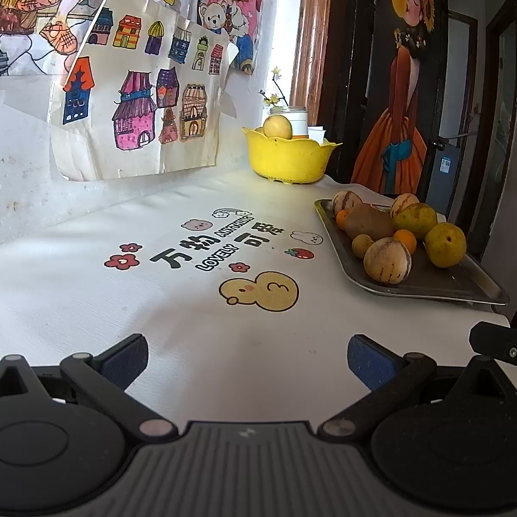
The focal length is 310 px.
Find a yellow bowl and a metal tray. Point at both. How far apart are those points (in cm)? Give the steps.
Yellow bowl: pixel (290, 161), depth ~ 58.8 cm
Metal tray: pixel (464, 281), depth ~ 30.1 cm
Offset across the image ~ 27.5 cm
Depth offset = 58.8 - 30.1 = 28.7 cm
Total distance = sqrt(offset across the image**2 + depth offset**2) = sqrt(27.5**2 + 28.7**2) = 39.7 cm
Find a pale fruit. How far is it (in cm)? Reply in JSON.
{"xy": [445, 241], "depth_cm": 30.1}
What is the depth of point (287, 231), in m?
0.387
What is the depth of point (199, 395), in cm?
14.9
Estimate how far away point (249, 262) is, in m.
0.294
